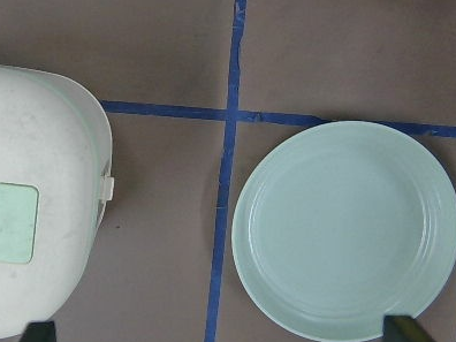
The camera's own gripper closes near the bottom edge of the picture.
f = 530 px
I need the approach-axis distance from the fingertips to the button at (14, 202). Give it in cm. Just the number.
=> 13.6
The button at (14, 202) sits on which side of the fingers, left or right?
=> left
